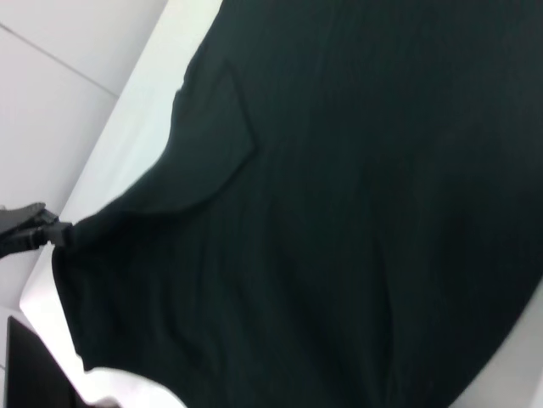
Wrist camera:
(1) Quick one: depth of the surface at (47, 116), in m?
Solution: 0.866 metres or so.
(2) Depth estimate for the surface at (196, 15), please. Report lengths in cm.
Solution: 73.0 centimetres from the camera.
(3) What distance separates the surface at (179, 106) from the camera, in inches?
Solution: It's about 24.5 inches away.
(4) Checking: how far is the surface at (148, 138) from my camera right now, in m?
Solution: I'd say 0.671 metres.
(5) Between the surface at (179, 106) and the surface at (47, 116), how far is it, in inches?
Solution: Straight line: 14.2 inches.
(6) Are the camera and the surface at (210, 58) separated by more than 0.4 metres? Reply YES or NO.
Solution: YES.
